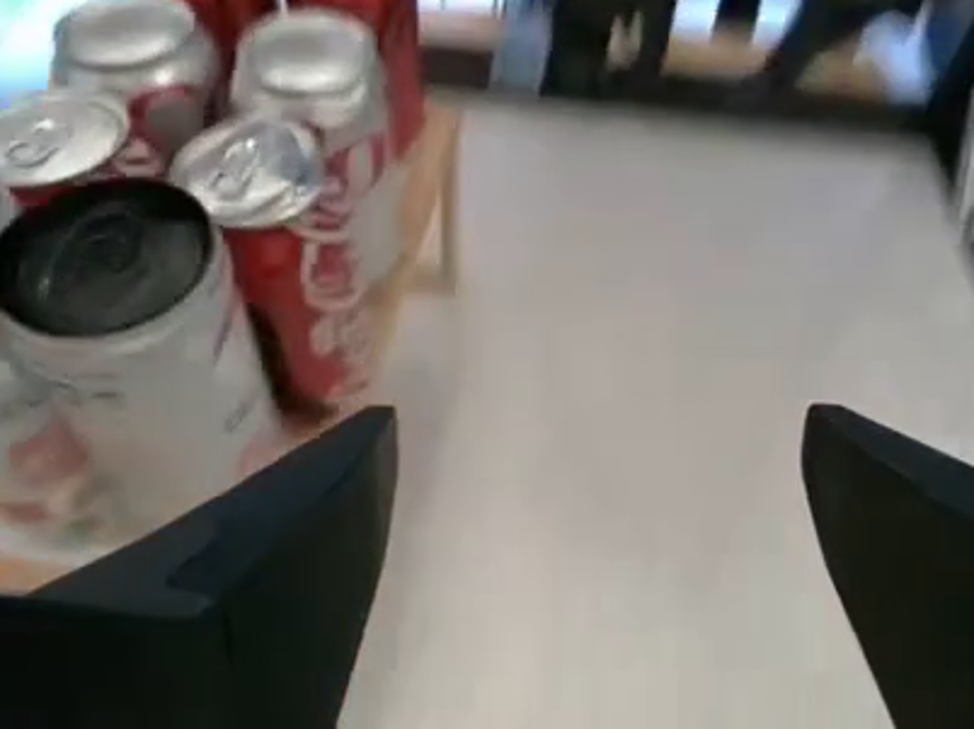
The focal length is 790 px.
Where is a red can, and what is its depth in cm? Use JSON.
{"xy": [253, 168], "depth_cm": 25.7}
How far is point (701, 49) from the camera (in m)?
0.82
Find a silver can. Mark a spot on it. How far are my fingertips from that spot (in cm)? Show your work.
Where the fingertips would meet: pixel (593, 437), depth ≈ 11.0 cm
Silver can: pixel (134, 47), depth ≈ 30.3 cm
Ahead = object depth − fingertip depth = 30.3 − 11.0 = 19.3 cm
Right of the fingertips ≈ -16.0 cm
Down from the fingertips ≈ -11.8 cm
Distance = √(ahead² + right² + down²) = √(19.3² + (-16.0)² + (-11.8)²) = 27.7 cm
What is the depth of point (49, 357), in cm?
19.3
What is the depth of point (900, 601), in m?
0.08
